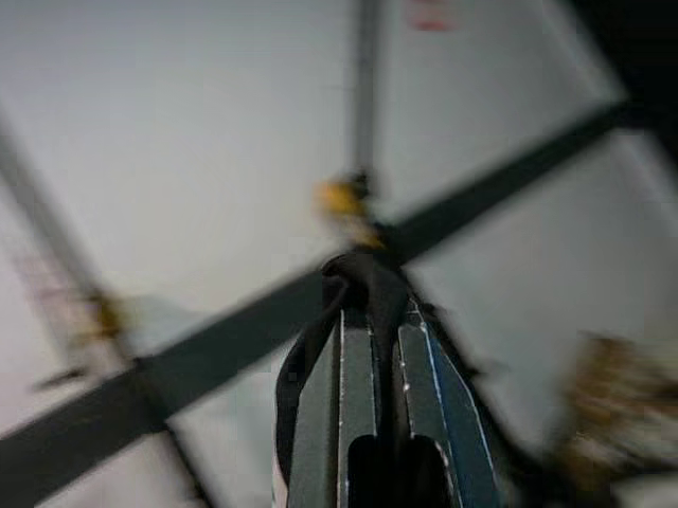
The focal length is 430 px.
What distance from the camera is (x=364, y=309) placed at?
0.094 m

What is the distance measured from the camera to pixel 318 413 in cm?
7.3

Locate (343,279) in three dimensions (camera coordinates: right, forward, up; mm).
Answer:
(0, 105, -7)

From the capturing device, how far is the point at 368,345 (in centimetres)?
8.1

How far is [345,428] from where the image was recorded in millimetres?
67

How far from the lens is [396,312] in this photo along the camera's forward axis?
0.088 m

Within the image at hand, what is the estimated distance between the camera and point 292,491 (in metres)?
0.065

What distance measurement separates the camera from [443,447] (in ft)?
0.213

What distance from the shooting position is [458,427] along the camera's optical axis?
0.069 metres

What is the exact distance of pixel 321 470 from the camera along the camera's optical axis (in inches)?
2.53
